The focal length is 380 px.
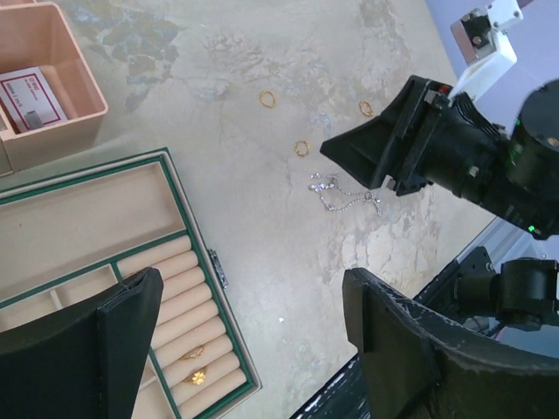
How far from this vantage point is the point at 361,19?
56.6 centimetres

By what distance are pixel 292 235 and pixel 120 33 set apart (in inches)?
10.92

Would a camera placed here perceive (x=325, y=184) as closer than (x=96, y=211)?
No

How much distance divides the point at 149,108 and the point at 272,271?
21.6 cm

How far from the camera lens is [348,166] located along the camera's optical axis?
359 mm

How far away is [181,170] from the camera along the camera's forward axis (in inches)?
15.07

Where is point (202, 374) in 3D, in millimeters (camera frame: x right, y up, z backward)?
(-63, -135, -303)

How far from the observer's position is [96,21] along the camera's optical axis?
359mm

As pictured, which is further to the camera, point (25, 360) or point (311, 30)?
point (311, 30)

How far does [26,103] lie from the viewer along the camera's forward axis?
11.86 inches

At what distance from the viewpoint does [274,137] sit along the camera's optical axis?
17.69 inches

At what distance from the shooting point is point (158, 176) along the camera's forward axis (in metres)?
0.319

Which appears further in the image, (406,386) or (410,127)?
(410,127)

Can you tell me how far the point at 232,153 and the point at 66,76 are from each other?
0.565 ft

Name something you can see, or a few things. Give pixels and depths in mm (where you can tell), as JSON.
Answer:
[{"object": "silver chain", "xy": [344, 195]}, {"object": "open green box", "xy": [162, 165], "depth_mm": 313}]

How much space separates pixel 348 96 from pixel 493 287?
33.5 centimetres

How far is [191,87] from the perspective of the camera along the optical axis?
40.2cm

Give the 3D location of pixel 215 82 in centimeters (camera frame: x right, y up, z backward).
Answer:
(-7.2, 14.1, -41.8)
